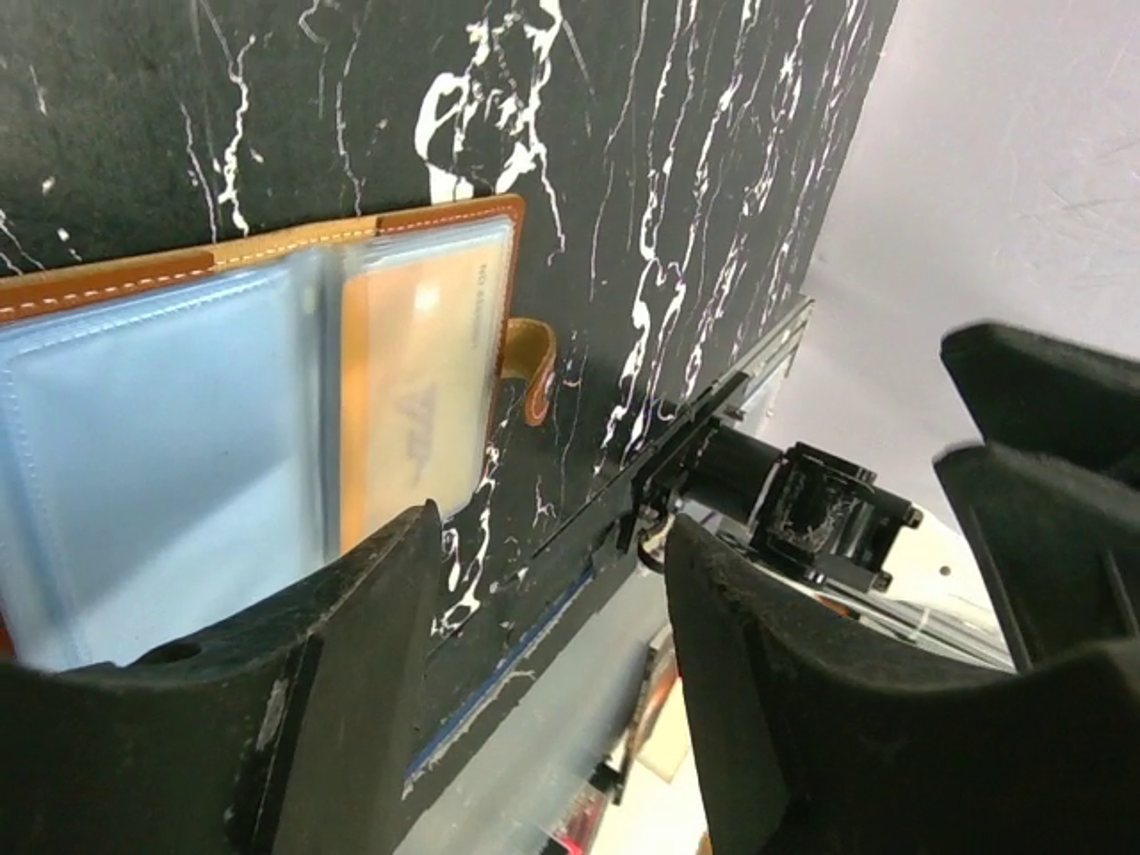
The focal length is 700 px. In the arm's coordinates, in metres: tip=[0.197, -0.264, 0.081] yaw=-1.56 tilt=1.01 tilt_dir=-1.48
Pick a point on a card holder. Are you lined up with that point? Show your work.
Card holder: pixel (219, 419)
Where the gripper would land if lowered straight down: (356, 422)
Error right in the picture: about -0.030 m
Error up in the picture: about 0.025 m
Picture right, in the arm's axes = (cos(yaw), sin(yaw)) = (cos(-1.56), sin(-1.56)) = (0.011, -1.000)
Picture up, in the arm's axes = (-sin(yaw), cos(yaw)) = (1.000, 0.011)
Move = error right * picture right + error up * picture up = -0.030 * (0.011, -1.000) + 0.025 * (1.000, 0.011) = (0.025, 0.030) m
Goal = tip + move = (0.197, -0.264) + (0.025, 0.030) = (0.222, -0.234) m
Distance to move = sqrt(0.025^2 + 0.030^2) = 0.039 m
Lined up (within 0.02 m)? 0.039 >= 0.02, so no
